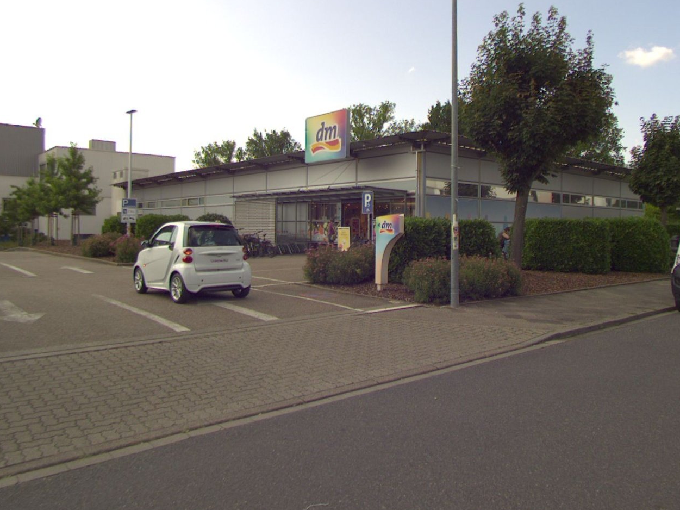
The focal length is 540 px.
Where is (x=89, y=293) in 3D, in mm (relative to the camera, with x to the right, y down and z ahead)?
(-5320, 782, 11439)

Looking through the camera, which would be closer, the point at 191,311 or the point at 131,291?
the point at 191,311

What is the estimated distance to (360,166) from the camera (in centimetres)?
2417

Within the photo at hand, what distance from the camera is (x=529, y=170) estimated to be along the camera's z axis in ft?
51.0

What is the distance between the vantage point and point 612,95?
14.7m

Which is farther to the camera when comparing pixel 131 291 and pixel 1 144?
pixel 1 144

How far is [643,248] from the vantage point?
62.3ft

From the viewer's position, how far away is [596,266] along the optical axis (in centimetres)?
1825

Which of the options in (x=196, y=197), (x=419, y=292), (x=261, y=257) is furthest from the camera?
(x=196, y=197)

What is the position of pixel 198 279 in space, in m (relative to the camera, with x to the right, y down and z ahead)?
(-2.68, 0.45, 10.16)

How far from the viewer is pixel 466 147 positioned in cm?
2279

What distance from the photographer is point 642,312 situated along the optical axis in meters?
10.7

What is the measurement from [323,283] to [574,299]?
19.1ft

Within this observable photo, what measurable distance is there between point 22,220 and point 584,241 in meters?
44.1

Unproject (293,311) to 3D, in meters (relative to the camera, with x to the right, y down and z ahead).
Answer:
(-0.82, 0.95, 9.58)

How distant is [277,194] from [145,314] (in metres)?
16.9

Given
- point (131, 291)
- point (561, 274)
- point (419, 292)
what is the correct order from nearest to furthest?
1. point (419, 292)
2. point (131, 291)
3. point (561, 274)

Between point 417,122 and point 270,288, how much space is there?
5813cm

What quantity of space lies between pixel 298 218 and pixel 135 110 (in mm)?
9428

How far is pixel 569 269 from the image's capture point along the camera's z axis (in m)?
18.9

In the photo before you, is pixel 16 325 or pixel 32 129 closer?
pixel 16 325

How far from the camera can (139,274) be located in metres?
11.6

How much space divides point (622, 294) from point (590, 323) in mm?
4748
